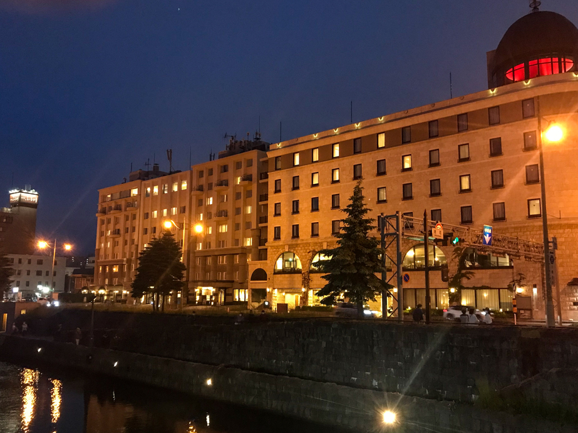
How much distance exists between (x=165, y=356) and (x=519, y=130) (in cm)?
3521

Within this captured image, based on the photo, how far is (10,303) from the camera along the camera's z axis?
58.1 m

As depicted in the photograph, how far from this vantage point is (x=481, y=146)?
44426mm

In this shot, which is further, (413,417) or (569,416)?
(413,417)

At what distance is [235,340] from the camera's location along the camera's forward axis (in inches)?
1205

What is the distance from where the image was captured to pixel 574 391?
15.7 m

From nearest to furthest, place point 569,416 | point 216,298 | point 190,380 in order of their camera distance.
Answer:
1. point 569,416
2. point 190,380
3. point 216,298

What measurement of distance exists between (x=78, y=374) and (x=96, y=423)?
15.1 m

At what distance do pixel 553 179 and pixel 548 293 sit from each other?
20473mm

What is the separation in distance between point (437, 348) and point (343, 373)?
5.45 metres

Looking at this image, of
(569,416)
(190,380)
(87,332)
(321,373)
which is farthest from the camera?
(87,332)

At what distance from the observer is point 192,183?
79.8 meters

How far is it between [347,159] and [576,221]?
24.0 m

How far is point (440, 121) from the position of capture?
4749cm

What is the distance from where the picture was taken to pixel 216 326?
32551mm

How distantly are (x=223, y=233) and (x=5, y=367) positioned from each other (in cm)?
3611

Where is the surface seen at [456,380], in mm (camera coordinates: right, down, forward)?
(6893, 6751, 19683)

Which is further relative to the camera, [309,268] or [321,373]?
[309,268]

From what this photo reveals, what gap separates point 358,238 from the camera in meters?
33.4

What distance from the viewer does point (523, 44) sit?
157 ft

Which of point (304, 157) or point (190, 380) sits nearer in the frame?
point (190, 380)

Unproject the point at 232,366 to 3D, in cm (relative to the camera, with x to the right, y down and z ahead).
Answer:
(-354, 936, 2980)

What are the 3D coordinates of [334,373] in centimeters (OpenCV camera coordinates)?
(232, 798, 2430)
